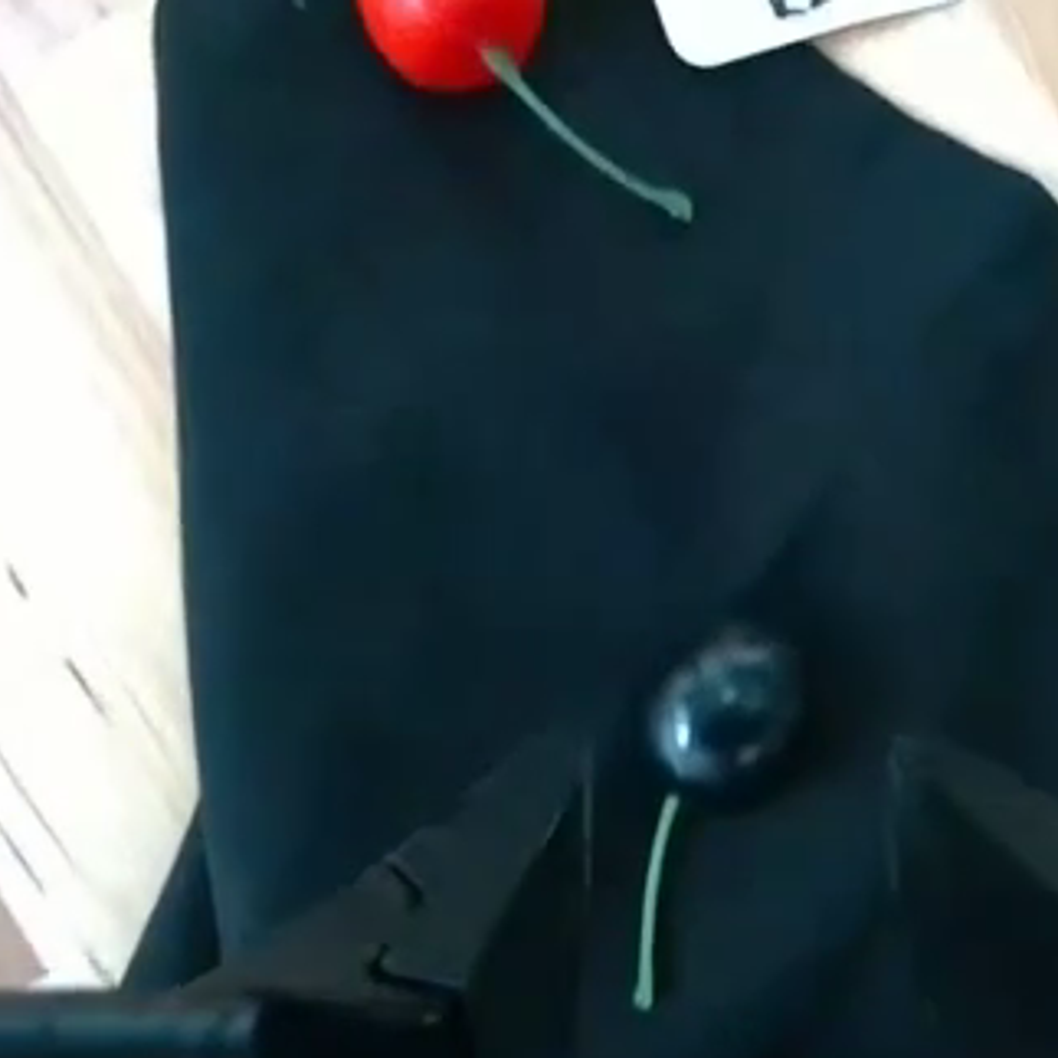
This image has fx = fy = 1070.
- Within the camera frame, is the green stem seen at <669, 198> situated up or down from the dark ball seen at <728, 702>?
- up
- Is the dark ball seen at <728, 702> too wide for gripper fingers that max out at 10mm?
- yes
